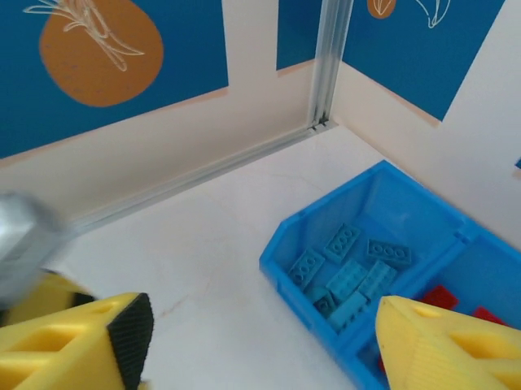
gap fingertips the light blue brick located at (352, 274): 15.5 inches
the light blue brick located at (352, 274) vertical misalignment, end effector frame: 9.2 inches down
